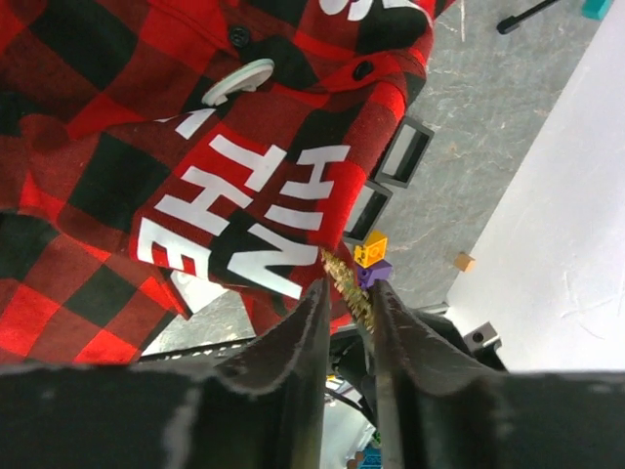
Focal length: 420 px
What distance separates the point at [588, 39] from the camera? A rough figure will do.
25in
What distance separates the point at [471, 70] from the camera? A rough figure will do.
18in
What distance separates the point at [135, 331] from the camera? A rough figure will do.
14in
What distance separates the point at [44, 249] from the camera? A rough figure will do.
11in
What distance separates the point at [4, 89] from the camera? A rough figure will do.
8in
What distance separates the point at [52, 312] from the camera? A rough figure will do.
11in
